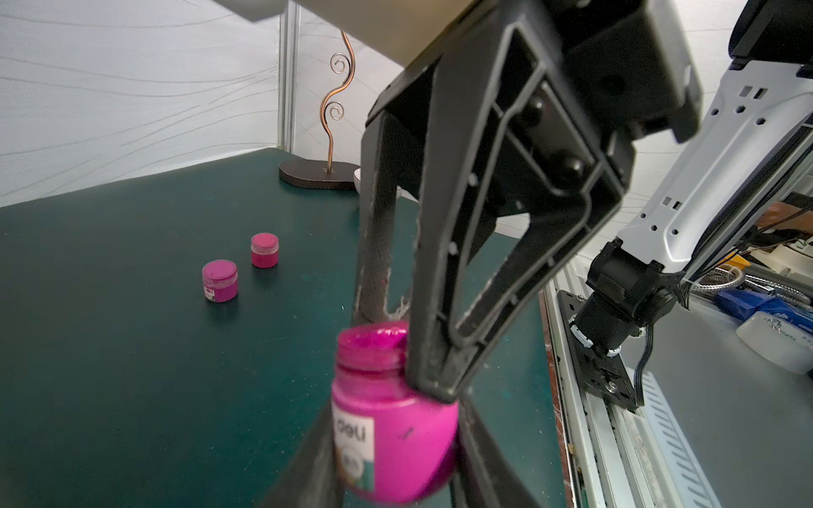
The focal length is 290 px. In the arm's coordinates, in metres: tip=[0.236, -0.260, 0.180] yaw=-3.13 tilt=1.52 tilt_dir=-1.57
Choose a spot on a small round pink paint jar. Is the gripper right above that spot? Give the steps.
Small round pink paint jar: pixel (218, 270)
Spot straight below the gripper: (402, 406)
Error right in the picture ≈ -0.178 m
Error up in the picture ≈ 0.202 m
Picture right, in the arm's axes = (cos(yaw), sin(yaw)) = (cos(-3.13), sin(-3.13)) = (-1.000, -0.012)
Picture up, in the arm's axes = (-sin(yaw), cos(yaw)) = (0.012, -1.000)
Move = error right × picture right + error up × picture up = -0.178 × (-1.000, -0.012) + 0.202 × (0.012, -1.000) = (0.180, -0.200) m
New position = tip + move = (0.236, -0.260) + (0.180, -0.200) = (0.416, -0.460) m
Distance to move = √(0.180² + (-0.200)²) = 0.269 m
Lined up (within 0.02 m)? 0.269 ≥ 0.02, so no
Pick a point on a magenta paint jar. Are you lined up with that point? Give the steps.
Magenta paint jar: pixel (394, 427)
Spot straight below the gripper: (402, 406)
Error right in the picture ≈ -0.007 m
Error up in the picture ≈ -0.019 m
Picture right, in the arm's axes = (cos(yaw), sin(yaw)) = (cos(-3.13), sin(-3.13)) = (-1.000, -0.012)
Picture up, in the arm's axes = (-sin(yaw), cos(yaw)) = (0.012, -1.000)
Move = error right × picture right + error up × picture up = -0.007 × (-1.000, -0.012) + (-0.019) × (0.012, -1.000) = (0.007, 0.019) m
New position = tip + move = (0.236, -0.260) + (0.007, 0.019) = (0.243, -0.241) m
Distance to move = √(0.007² + 0.019²) = 0.02025 m
Lined up (within 0.02 m)? 0.02025 ≥ 0.02, so no
